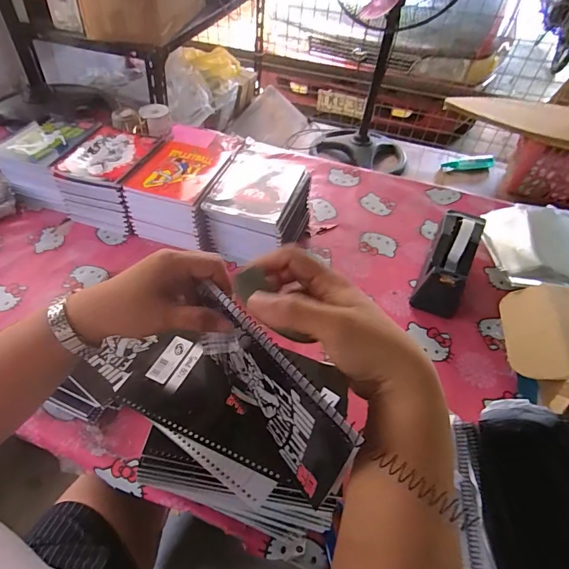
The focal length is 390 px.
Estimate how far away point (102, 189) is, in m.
0.81
